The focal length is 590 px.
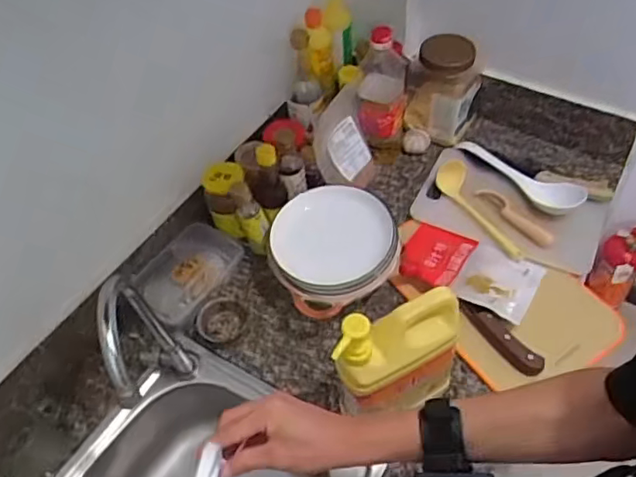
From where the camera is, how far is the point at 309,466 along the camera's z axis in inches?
20.63

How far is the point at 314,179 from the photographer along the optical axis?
0.987 metres

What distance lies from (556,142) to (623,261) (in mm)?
652

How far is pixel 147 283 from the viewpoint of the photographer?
92.5 centimetres

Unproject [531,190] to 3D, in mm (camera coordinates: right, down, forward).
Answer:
(370, -84, 1022)

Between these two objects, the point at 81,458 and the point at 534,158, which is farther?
the point at 534,158

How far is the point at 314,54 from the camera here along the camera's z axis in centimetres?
101.5

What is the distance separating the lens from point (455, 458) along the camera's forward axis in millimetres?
514

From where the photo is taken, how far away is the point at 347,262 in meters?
0.831

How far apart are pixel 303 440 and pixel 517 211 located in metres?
0.630

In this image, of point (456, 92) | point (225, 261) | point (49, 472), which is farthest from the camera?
point (456, 92)

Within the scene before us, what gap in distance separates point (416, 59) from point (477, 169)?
231 mm

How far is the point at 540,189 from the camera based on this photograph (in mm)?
1020

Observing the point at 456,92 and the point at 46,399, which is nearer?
the point at 46,399

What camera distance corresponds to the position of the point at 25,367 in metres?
0.800

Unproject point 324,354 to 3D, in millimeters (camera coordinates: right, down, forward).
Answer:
(10, 168, 859)

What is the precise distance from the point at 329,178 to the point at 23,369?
0.542 meters

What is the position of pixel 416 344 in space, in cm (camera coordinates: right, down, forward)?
(11.0, 11.9, 65.9)

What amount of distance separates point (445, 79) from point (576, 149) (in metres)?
0.282

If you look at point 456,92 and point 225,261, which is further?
point 456,92

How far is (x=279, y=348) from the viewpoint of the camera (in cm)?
87.6

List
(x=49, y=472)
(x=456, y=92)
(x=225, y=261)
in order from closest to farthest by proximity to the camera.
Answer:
1. (x=49, y=472)
2. (x=225, y=261)
3. (x=456, y=92)

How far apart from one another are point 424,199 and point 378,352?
0.453 metres
